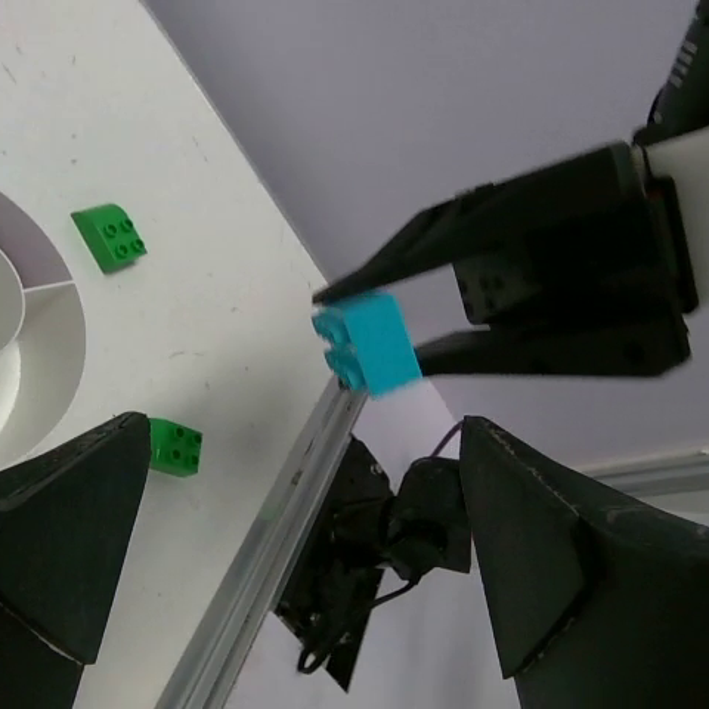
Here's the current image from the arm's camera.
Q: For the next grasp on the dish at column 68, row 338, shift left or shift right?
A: Left
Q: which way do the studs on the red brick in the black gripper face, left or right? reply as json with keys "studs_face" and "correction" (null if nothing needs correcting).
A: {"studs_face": "left", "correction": "the brick in the gripper is cyan, not red"}
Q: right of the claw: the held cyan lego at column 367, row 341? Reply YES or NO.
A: YES
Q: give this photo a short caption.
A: robot gripper holding a toy brick near a table
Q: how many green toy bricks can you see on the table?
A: there are two green bricks on the table.
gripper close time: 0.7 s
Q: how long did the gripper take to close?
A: it took 0.7 s to close.
